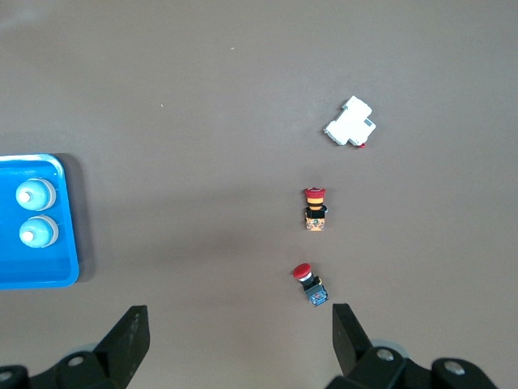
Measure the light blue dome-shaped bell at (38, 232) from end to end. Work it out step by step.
Real size ~ 6.1 cm
Edge pixels: (38, 215), (38, 247)
Apparent size = 247 - 215 = 32 px
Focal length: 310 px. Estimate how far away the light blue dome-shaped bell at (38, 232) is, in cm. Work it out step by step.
Depth = focal length * real size / apparent size = 310 * 6.1 / 32 = 59.1 cm
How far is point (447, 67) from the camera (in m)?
0.551
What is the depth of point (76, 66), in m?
0.580
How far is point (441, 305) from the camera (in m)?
0.619
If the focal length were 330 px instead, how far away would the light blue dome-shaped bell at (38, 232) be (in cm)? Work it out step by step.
Depth = focal length * real size / apparent size = 330 * 6.1 / 32 = 62.9 cm
